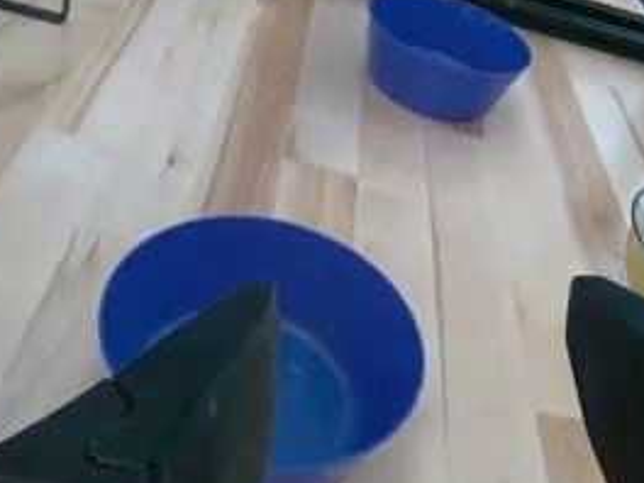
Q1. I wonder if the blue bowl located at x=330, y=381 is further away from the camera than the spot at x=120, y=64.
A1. no

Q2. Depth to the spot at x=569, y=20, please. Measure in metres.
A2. 0.722 metres

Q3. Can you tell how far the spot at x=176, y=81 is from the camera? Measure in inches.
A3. 19.7 inches

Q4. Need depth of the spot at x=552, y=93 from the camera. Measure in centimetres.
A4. 62.9 centimetres

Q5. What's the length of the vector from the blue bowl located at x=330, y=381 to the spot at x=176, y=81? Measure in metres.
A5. 0.247 metres

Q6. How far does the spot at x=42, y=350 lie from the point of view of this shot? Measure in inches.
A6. 12.8 inches

